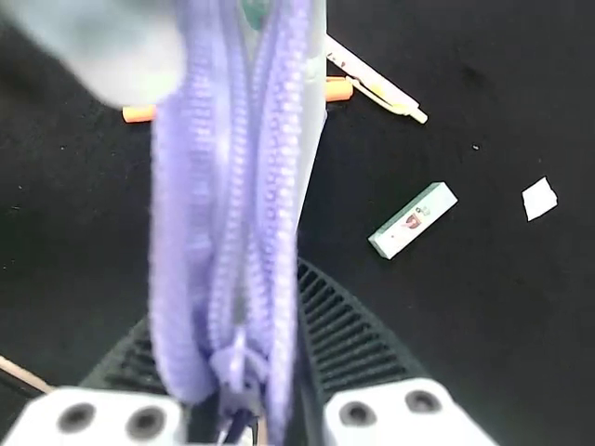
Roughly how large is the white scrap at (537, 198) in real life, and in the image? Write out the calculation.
Actual size: about 2.4 cm
Opposite edges: (524, 207), (552, 190)
Apparent size = sqrt((552 - 524)^2 + (207 - 190)^2) = 33 px
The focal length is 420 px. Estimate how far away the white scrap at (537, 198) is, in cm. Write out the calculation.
Distance = focal length * actual size / apparent size = 420 * 2.4 / 33 = 30.5 cm
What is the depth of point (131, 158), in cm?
27.0
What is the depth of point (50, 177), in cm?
26.6
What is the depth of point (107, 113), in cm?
26.6
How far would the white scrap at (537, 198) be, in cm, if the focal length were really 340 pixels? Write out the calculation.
Distance = focal length * actual size / apparent size = 340 * 2.4 / 33 = 24.7 cm
